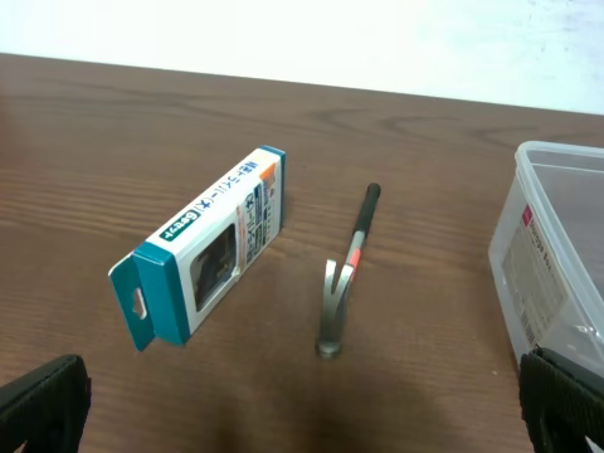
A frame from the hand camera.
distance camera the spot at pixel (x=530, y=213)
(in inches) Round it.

10in

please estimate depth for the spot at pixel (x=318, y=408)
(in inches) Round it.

9in

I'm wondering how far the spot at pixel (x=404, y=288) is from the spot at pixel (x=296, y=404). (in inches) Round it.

5in

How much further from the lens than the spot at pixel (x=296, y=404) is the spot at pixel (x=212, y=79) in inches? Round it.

14in

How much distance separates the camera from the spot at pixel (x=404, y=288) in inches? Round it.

12in

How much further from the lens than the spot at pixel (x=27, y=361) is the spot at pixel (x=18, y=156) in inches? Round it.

7in

